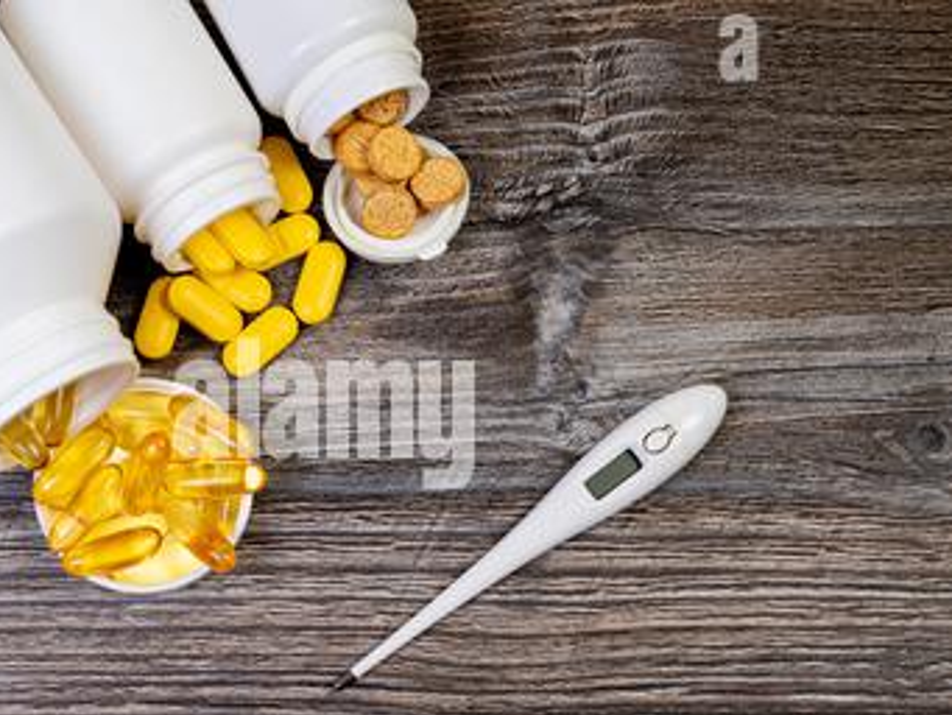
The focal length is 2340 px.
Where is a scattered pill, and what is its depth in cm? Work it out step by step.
Position in the image: (216, 478)
Endpoints: (166, 481), (266, 476)
Size in the image = √((266 - 166)² + (481 - 476)²) = 100 px
Physical size ≈ 2.5 cm
Depth = focal length × physical size / size in the image = 2340 × 2.5 / 100 = 58.5 cm
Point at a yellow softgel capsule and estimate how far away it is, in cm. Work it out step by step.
Position in the image: (113, 551)
Endpoints: (65, 568), (163, 537)
Size in the image = √((163 - 65)² + (568 - 537)²) = 103 px
Physical size ≈ 2.5 cm
Depth = focal length × physical size / size in the image = 2340 × 2.5 / 103 = 56.8 cm
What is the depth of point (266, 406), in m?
0.605
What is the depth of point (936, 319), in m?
0.604
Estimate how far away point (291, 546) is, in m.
0.602
